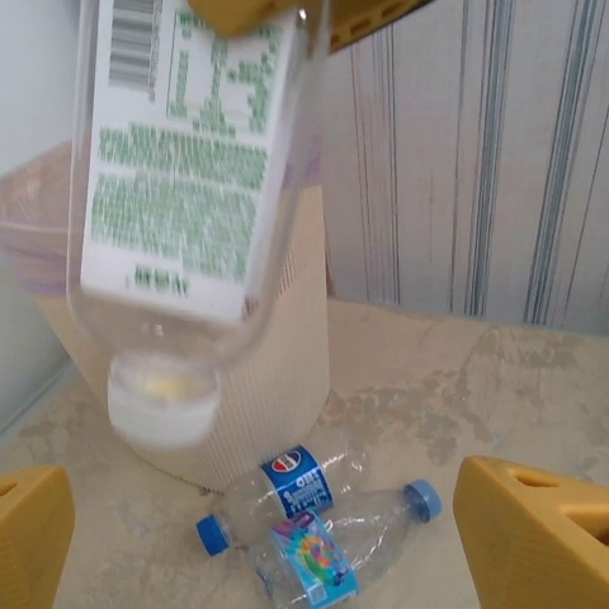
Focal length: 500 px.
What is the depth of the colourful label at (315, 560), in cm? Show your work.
Physical span ≈ 3.7 cm
Edge pixels: (295, 572), (338, 547)
Apparent span = √((338 - 295)² + (572 - 547)²) = 50 px
Distance = focal length × physical span / apparent span = 500 × 3.7 / 50 = 37.0 cm
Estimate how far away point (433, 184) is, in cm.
60.9
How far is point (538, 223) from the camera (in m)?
0.58
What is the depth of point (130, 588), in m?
0.42
